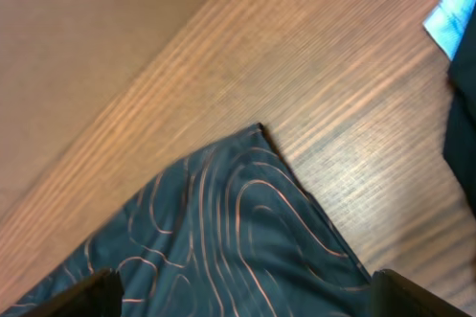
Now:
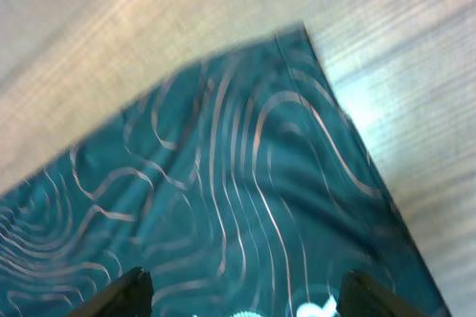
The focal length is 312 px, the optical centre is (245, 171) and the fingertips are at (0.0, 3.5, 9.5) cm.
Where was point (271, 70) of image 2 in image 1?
[238, 160]
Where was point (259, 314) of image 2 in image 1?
out of view
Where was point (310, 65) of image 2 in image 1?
[270, 154]
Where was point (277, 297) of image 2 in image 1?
out of view
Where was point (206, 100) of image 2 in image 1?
[191, 190]
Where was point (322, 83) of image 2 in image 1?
[282, 169]
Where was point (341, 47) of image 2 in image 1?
[295, 136]
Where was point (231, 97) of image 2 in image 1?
[210, 186]
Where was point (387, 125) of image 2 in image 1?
[343, 197]
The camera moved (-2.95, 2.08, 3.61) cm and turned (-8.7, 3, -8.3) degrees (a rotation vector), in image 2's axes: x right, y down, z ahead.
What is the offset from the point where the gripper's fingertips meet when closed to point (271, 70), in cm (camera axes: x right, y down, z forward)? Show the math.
Match in image 1: (238, 160)
Lens distortion: small
With the camera's turn undone = (238, 160) rotated by (8.7, -3, 8.3) degrees = (227, 110)
Shift in x = 227 - 271 = -44 px
Pixels from centre = 227 - 245 = -18 px
Depth = (focal length * move right - pixels from centre * move ahead) / shift = (312 * (-2.95) - (-18) * 3.61) / (-44) = (-920.4 - (-64.98)) / (-44) = -855.42 / (-44) = 19.4 cm
Right of the camera = (x - centre x) * depth / focal length = (271 - 245) * 19.4 / 312 = 1.6 cm
Down from the camera = (y - centre y) * depth / focal length = (70 - 171) * 19.4 / 312 = -6.3 cm
Offset = (right, down, depth) - fingertips = (1.6, -6.3, 19.4) - (0.0, 3.5, 9.5) = (1.6, -9.8, 9.9) cm
Between the fingers? no
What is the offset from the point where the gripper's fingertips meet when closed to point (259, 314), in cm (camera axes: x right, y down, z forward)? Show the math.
Match in image 1: out of view, so can't triangulate
Depth by eye ~ 21.1 cm
Right of the camera = (x - centre x) * depth / focal length = (259 - 245) * 21.1 / 312 = 0.9 cm
Down from the camera = (y - centre y) * depth / focal length = (314 - 171) * 21.1 / 312 = 9.7 cm
Offset = (right, down, depth) - fingertips = (0.9, 9.7, 21.1) - (0.0, 3.5, 9.5) = (0.9, 6.2, 11.6) cm
Between the fingers? no
